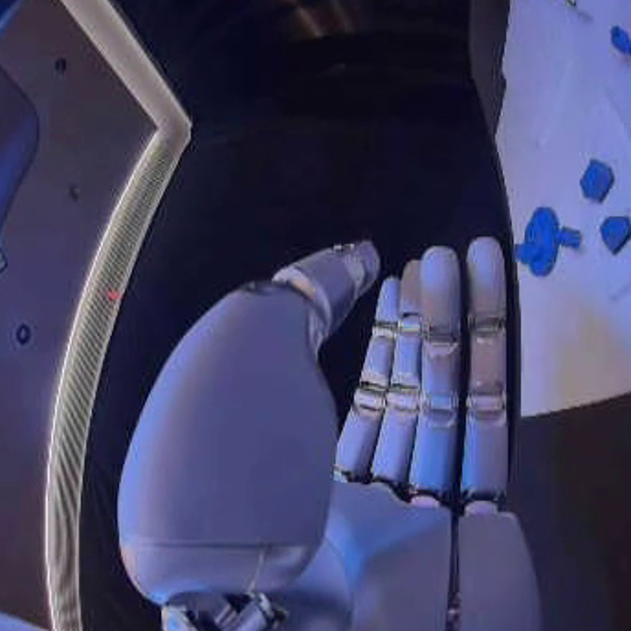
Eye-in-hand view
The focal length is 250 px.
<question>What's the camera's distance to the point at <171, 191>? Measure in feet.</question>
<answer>4.6 ft</answer>
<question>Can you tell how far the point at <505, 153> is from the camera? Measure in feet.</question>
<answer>1.0 ft</answer>
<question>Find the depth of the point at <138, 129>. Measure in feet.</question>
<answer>4.4 ft</answer>
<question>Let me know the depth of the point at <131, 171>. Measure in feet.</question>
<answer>4.3 ft</answer>
